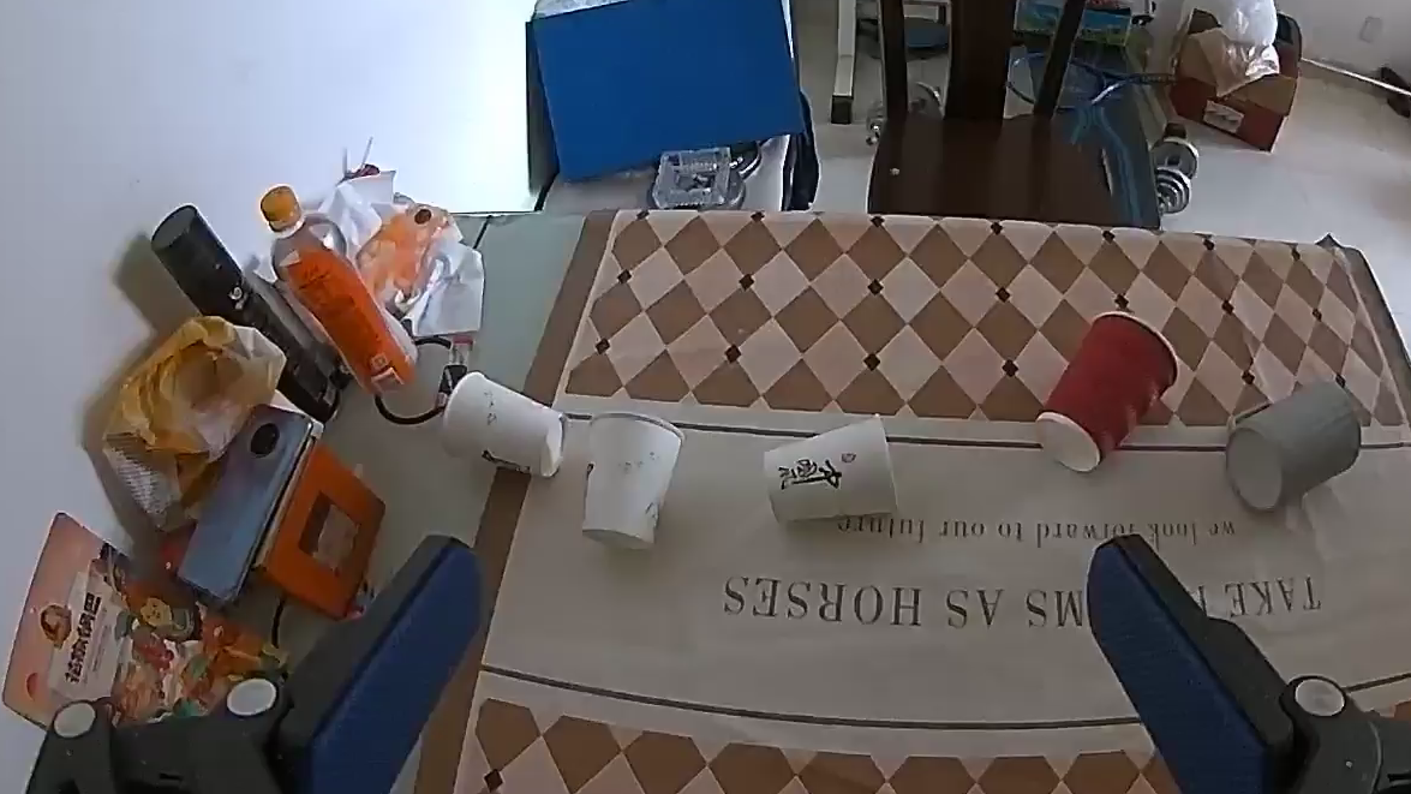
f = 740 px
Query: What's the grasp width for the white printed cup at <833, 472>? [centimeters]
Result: I'd estimate 6.1cm.
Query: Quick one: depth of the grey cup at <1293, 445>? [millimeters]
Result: Estimated at 466mm.
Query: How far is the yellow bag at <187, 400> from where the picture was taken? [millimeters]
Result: 440mm or so.
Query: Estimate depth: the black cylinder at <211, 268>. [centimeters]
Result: I'd say 46.3cm.
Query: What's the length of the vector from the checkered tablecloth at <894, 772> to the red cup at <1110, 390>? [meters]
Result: That's roughly 0.320m.
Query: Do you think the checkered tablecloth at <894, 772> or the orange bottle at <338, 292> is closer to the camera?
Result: The checkered tablecloth is in front.
